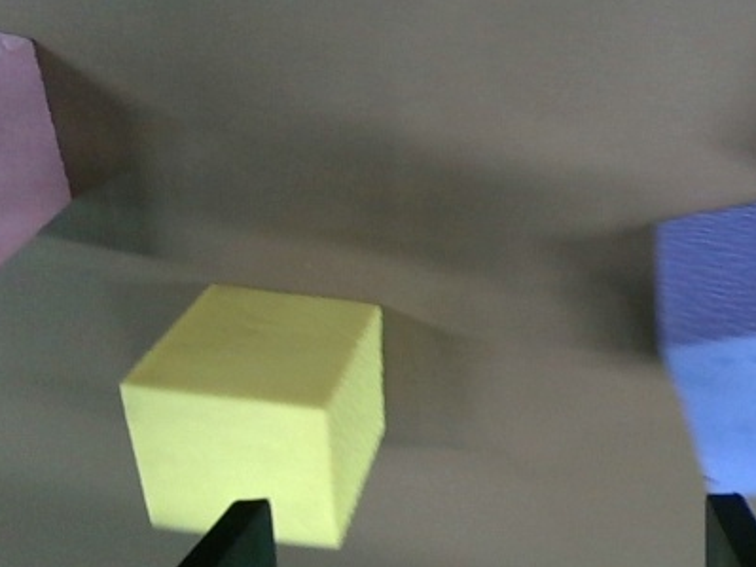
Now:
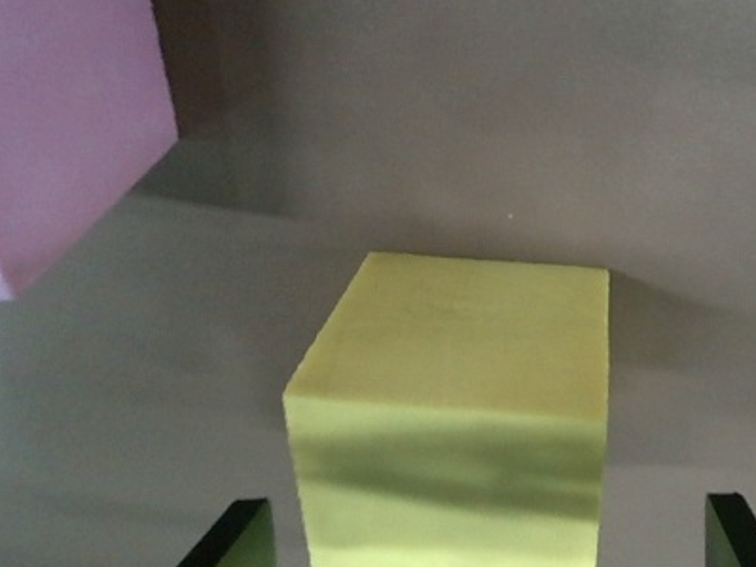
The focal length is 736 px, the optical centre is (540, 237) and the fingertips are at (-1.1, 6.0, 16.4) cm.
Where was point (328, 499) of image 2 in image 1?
[155, 457]
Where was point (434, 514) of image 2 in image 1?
[228, 470]
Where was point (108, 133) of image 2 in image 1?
[14, 205]
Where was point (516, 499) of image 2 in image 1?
[281, 461]
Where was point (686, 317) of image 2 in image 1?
[439, 341]
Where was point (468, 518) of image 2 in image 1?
[251, 473]
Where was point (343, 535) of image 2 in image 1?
[167, 483]
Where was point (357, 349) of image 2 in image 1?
[180, 356]
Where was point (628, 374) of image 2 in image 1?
[402, 380]
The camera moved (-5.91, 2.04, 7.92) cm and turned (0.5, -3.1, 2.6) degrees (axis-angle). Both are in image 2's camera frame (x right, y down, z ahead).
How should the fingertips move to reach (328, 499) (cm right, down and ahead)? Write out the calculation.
Same point in image 1: (155, 457)
Lens distortion: small
Without the rotation = (155, 457) rotated by (-0.5, 3.1, -2.6) degrees = (214, 474)
Parallax in x = 214 - 328 = -114 px
Pixels from centre = 214 - 540 = -326 px
Depth = (focal length * move right - pixels from centre * move ahead) / parallax = (736 * (-5.91) - (-326) * 7.92) / (-114) = (-4349.76 - (-2581.92)) / (-114) = -1767.84 / (-114) = 15.5 cm
Right of the camera = (x - centre x) * depth / focal length = (328 - 540) * 15.5 / 736 = -4.5 cm
Down from the camera = (y - centre y) * depth / focal length = (499 - 237) * 15.5 / 736 = 5.5 cm
Offset = (right, down, depth) - fingertips = (-4.5, 5.5, 15.5) - (-1.1, 6.0, 16.4) = (-3.4, -0.5, -0.9) cm
Between the fingers? maybe
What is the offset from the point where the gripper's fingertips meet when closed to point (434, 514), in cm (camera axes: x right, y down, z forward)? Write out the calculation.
Same point in image 1: (228, 470)
Lens distortion: small
Without the rotation = (228, 470) rotated by (-0.5, 3.1, -2.6) degrees = (284, 485)
Parallax in x = 284 - 434 = -150 px
Pixels from centre = 284 - 540 = -256 px
Depth = (focal length * move right - pixels from centre * move ahead) / parallax = (736 * (-5.91) - (-256) * 7.92) / (-150) = (-4349.76 - (-2027.52)) / (-150) = -2322.24 / (-150) = 15.5 cm
Right of the camera = (x - centre x) * depth / focal length = (434 - 540) * 15.5 / 736 = -2.2 cm
Down from the camera = (y - centre y) * depth / focal length = (514 - 237) * 15.5 / 736 = 5.8 cm
Offset = (right, down, depth) - fingertips = (-2.2, 5.8, 15.5) - (-1.1, 6.0, 16.4) = (-1.1, -0.2, -0.9) cm
Between the fingers? yes
